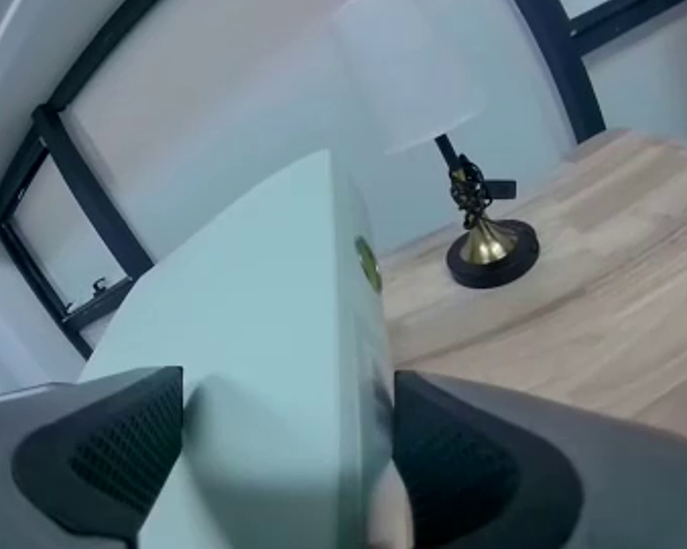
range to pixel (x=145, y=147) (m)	0.87
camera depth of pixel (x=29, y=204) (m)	1.02
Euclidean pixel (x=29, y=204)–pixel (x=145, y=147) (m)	0.88
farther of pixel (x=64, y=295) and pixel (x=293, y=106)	pixel (x=64, y=295)
